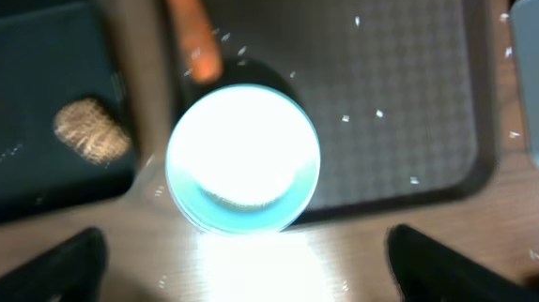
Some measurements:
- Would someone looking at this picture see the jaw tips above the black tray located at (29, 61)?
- No.
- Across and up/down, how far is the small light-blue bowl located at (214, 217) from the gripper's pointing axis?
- 2.7 cm to the left; 10.5 cm down.
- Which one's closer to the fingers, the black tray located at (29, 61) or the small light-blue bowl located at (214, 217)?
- The small light-blue bowl.
